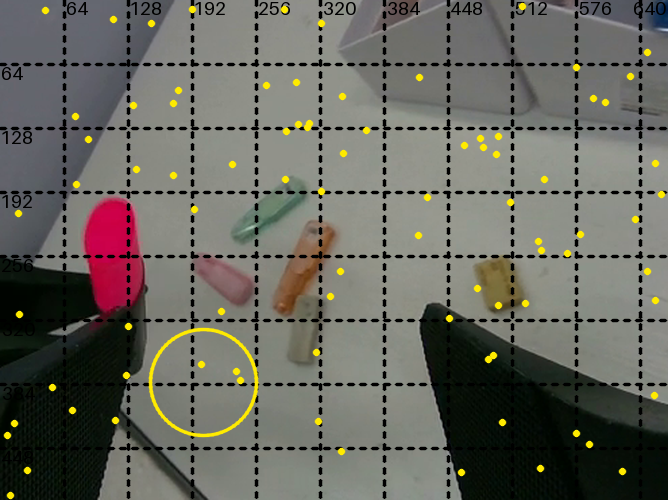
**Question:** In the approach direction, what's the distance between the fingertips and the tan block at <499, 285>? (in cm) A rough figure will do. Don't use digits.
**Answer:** twelve centimetres

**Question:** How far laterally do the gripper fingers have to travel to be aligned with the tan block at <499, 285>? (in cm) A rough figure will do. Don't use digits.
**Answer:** right by fourteen centimetres

